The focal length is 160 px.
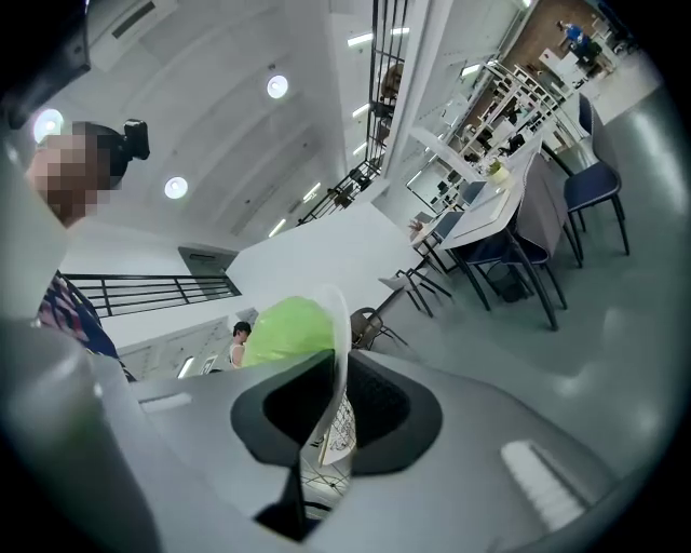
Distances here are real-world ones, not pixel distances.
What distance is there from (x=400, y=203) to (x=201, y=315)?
7.088 meters

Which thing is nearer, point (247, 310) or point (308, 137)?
point (247, 310)

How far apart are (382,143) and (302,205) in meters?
3.908

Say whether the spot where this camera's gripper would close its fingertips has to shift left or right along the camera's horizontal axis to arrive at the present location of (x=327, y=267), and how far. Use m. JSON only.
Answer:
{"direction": "left", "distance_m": 0.345}

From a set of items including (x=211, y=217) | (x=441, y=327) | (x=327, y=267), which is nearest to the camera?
(x=441, y=327)

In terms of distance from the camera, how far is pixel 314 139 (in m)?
5.159

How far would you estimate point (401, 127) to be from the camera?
315.4cm

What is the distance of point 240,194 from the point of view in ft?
15.892

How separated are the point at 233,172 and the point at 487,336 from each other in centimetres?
658.5

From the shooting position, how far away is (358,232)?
3.820 m

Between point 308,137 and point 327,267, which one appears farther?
point 308,137

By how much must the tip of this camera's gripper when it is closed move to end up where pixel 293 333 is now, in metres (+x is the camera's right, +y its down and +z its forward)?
(-0.028, -0.010, 0.002)

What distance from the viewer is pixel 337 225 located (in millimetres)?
3894

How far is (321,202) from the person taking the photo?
5.828 m

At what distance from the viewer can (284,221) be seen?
21.752 ft

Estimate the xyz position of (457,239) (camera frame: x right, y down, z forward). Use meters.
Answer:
(0.730, -0.207, 0.911)

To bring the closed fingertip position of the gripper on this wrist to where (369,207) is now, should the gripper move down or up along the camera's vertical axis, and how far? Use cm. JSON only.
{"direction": "up", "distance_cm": 164.0}

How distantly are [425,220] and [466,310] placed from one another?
130.5cm

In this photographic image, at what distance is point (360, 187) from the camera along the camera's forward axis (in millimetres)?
5740

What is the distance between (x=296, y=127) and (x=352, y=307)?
5815 mm

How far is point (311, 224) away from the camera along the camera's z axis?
3.979 m

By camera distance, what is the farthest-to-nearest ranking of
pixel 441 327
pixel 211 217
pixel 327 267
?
pixel 211 217 > pixel 327 267 > pixel 441 327

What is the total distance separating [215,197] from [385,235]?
208.67 inches

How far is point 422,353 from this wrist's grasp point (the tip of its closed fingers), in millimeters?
1986

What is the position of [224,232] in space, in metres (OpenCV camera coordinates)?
(-4.500, -1.478, 5.353)

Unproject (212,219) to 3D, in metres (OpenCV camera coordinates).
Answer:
(-4.516, -1.798, 4.660)
